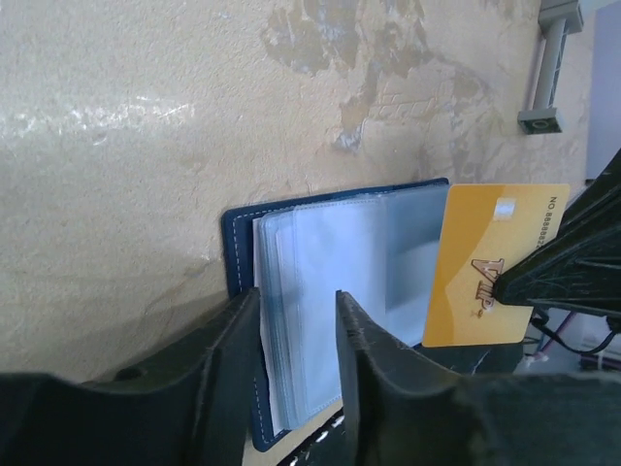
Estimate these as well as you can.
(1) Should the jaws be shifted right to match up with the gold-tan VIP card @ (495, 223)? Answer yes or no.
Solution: yes
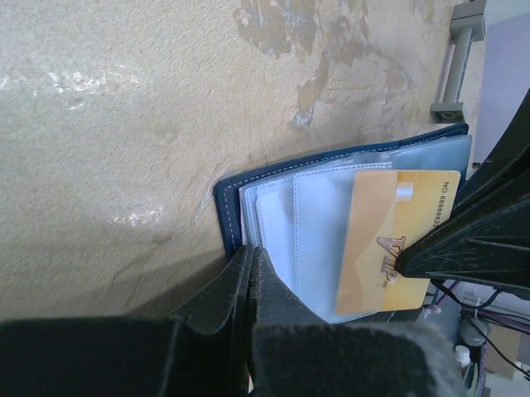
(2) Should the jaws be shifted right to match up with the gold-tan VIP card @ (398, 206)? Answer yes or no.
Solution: yes
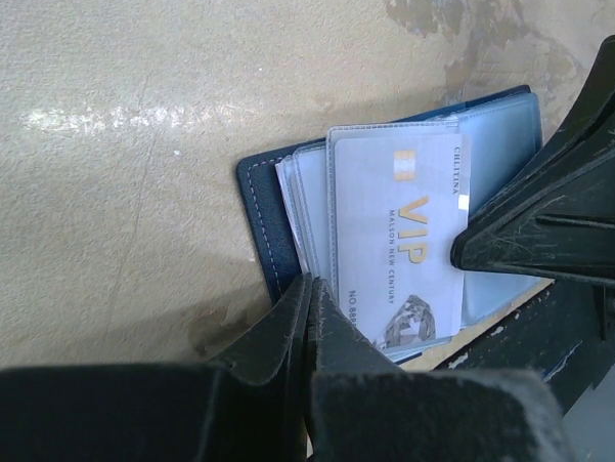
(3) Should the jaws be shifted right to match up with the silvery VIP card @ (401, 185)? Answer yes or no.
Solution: yes
